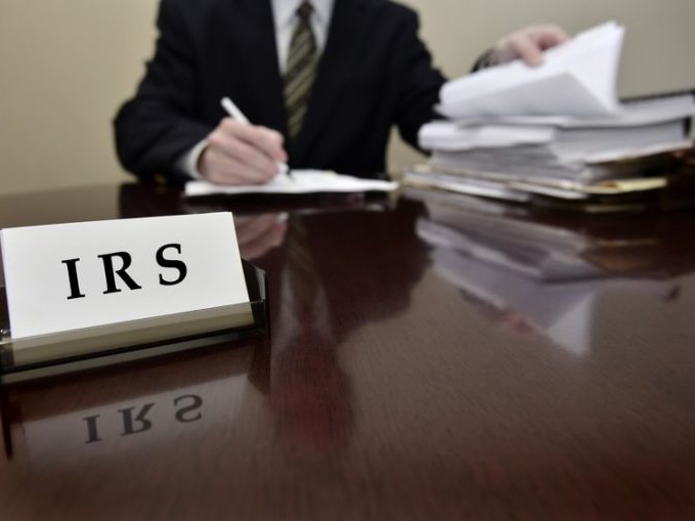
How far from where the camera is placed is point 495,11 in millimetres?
1620

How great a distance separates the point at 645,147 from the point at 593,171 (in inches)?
5.2

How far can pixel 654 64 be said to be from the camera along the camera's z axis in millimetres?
1621

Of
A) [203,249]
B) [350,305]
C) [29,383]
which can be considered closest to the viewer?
[29,383]

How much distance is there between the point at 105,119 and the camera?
5.29ft

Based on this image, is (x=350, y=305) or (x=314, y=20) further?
(x=314, y=20)

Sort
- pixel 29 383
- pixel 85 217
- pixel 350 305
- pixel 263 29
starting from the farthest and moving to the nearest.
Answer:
pixel 263 29
pixel 85 217
pixel 350 305
pixel 29 383

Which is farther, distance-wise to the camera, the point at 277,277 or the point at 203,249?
the point at 277,277

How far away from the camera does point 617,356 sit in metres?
0.23

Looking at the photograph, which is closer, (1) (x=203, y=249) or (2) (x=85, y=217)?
(1) (x=203, y=249)

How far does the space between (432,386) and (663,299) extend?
19 cm

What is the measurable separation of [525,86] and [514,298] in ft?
1.50

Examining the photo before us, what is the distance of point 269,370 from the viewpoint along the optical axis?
0.22 meters

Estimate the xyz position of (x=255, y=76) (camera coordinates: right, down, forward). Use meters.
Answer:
(-0.21, -0.41, 1.20)

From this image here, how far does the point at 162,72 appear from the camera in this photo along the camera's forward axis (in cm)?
120

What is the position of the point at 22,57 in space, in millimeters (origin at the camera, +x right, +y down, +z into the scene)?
(-886, -551, 1461)

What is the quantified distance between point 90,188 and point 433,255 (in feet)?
2.31

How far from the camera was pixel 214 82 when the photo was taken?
4.01ft

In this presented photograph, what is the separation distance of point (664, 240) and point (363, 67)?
0.95 m

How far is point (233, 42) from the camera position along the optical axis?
1.21m

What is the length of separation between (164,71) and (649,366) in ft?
3.98

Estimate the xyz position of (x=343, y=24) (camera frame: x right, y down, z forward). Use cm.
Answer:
(-1, -56, 127)

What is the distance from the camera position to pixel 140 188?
2.99 ft
